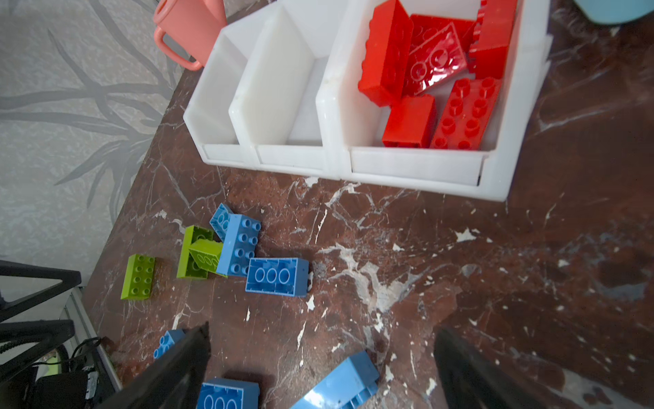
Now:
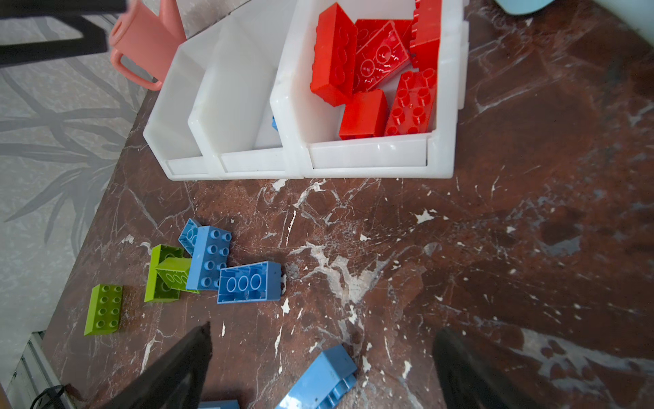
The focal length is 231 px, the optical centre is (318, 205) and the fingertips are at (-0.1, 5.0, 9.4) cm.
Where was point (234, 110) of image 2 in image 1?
[274, 102]
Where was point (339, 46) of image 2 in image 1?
[393, 45]
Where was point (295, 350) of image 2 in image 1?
[317, 346]
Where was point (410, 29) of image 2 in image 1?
[472, 31]
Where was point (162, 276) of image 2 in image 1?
[194, 256]
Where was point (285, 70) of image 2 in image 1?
[334, 69]
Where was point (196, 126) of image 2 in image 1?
[236, 115]
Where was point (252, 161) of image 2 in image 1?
[289, 156]
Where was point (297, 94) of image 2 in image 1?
[344, 95]
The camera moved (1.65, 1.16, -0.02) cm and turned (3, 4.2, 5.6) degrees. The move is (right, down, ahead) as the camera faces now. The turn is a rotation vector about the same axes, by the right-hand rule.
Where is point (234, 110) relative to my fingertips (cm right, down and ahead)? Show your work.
Match in image 1: (274, 102)
Lens distortion: small
Without the rotation = (274, 102) rotated by (-3, -4.2, -5.6) degrees = (248, 120)
Disparity in x = 248 - 234 = 14 px
Pixels from centre = 248 - 318 = -70 px
Depth = (focal length × move right - pixels from centre × move ahead) / disparity = (231 × 1.65 - (-70) × (-0.02)) / 14 = (381.15 - 1.4) / 14 = 379.75 / 14 = 27.1 cm
Right of the camera ≈ -9.8 cm
Down from the camera ≈ -10.4 cm
From the fingertips = (right, down, depth) - fingertips = (-9.8, -10.4, 27.1) - (-0.1, 5.0, 9.4) = (-9.7, -15.4, 17.7) cm
Is that point where the fingertips would close? no
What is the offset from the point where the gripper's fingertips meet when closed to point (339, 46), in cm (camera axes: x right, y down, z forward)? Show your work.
Match in image 1: (393, 45)
Lens distortion: small, but non-square pixels can throw off triangulation
Depth ≈ 18.6 cm
Right of the camera ≈ 1.7 cm
Down from the camera ≈ -12.0 cm
From the fingertips = (right, down, depth) - fingertips = (1.7, -12.0, 18.6) - (-0.1, 5.0, 9.4) = (1.8, -17.0, 9.2) cm
Is that point where the fingertips would close? no
